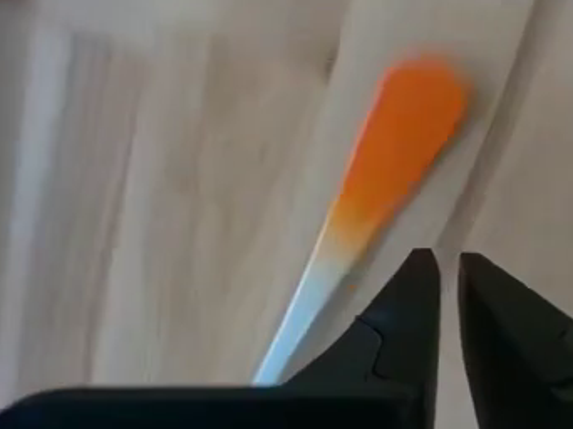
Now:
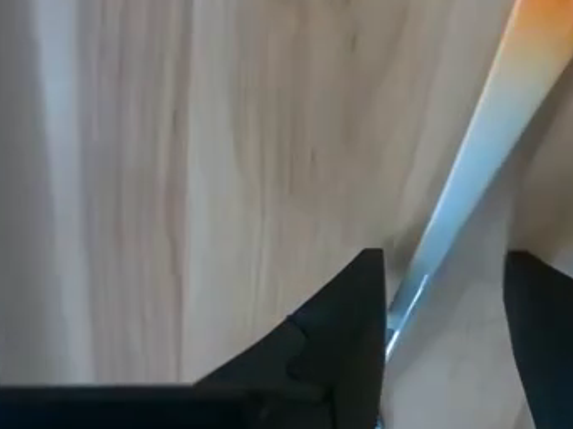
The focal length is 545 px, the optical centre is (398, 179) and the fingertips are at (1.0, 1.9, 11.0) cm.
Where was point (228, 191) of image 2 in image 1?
[135, 316]
